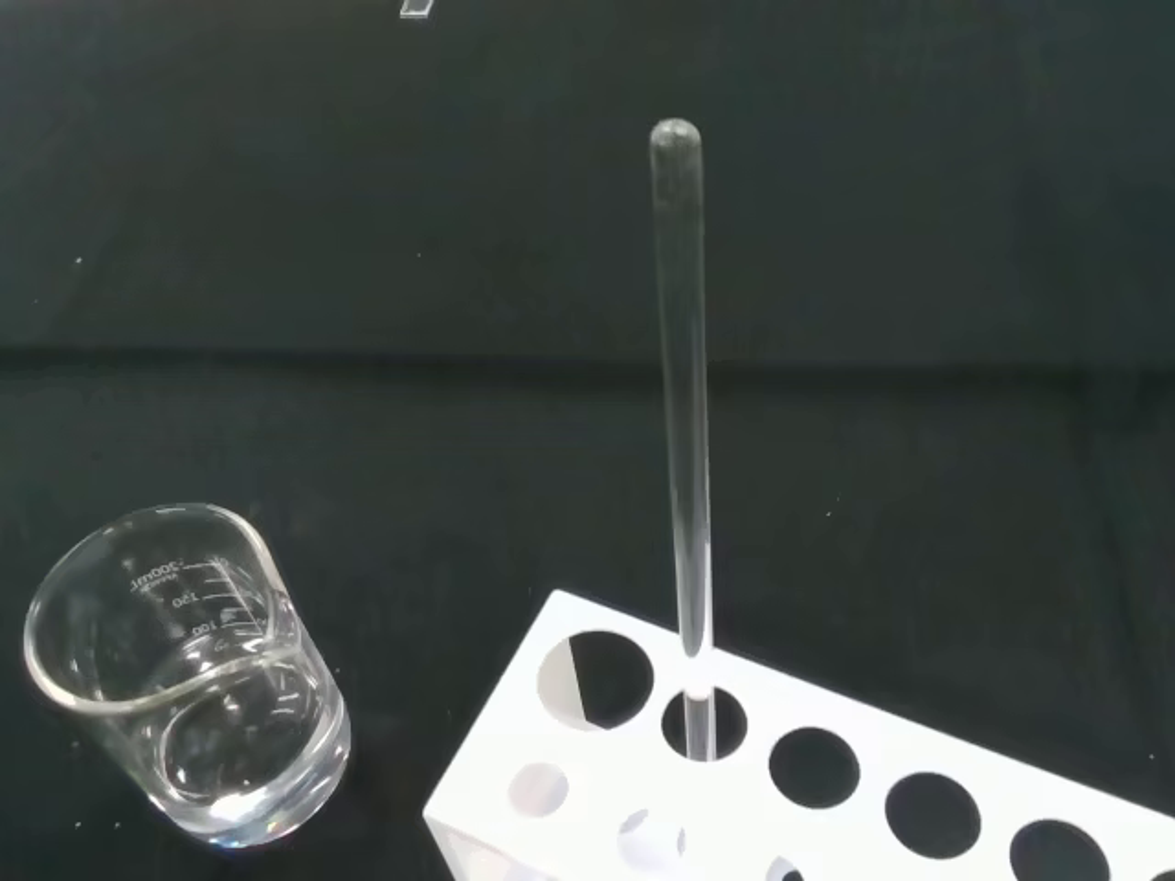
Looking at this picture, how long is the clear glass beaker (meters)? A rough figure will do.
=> 0.11
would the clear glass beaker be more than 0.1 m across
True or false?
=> false
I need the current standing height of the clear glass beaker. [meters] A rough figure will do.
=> 0.10
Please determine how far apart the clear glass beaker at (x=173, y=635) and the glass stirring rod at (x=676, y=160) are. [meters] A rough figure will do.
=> 0.26
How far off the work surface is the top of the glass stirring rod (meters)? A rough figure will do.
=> 0.25
